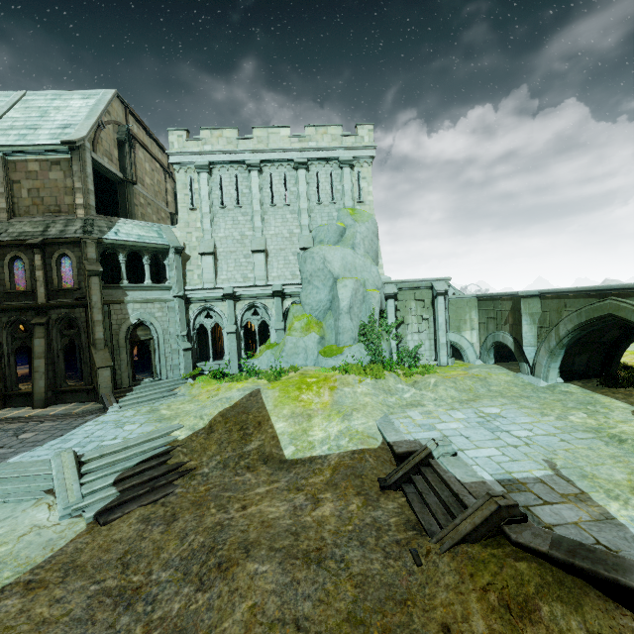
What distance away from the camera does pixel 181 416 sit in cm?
1473

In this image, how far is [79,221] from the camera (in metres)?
18.2

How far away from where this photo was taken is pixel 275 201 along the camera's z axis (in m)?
21.8

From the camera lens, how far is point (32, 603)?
21.7ft

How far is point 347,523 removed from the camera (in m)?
8.34

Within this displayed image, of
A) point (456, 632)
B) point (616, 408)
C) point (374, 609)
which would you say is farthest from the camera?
point (616, 408)

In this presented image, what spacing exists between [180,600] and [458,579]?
228 inches

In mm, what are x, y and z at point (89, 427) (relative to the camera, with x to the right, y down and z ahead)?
(-10248, 4979, 14289)

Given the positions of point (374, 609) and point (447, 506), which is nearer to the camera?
point (374, 609)

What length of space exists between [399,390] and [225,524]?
10252mm

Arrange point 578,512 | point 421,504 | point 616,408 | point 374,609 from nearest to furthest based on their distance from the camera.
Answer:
point 374,609
point 578,512
point 421,504
point 616,408

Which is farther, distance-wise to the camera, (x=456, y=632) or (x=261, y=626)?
(x=261, y=626)

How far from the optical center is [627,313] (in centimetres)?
1219

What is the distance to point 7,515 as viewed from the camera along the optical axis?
9180mm

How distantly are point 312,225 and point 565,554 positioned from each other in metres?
19.9

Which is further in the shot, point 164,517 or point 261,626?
point 164,517

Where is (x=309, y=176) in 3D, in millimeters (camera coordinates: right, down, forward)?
(-514, -9694, 21922)

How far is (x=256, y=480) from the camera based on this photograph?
1081 cm

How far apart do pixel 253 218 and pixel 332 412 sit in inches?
565

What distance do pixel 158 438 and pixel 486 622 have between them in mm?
11845

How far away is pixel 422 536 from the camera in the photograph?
25.0ft

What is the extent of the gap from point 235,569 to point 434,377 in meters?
13.7

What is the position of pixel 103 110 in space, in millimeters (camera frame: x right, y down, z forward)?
(-13816, -13367, 20516)
